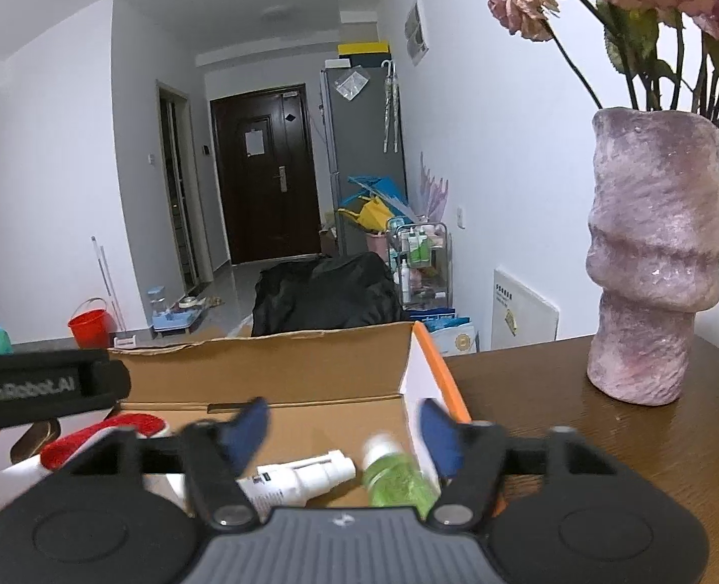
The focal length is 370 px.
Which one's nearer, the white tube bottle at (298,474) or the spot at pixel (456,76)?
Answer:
The nearer one is the white tube bottle at (298,474).
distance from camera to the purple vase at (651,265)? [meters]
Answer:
Estimated at 0.215 m.
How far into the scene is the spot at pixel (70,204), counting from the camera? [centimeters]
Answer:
205.1 cm or so.
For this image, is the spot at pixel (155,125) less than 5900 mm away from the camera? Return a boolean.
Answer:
true
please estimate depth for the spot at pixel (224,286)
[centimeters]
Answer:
It's 355.5 cm away.
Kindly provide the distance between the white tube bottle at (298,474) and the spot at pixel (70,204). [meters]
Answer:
Roughly 2.852 m.
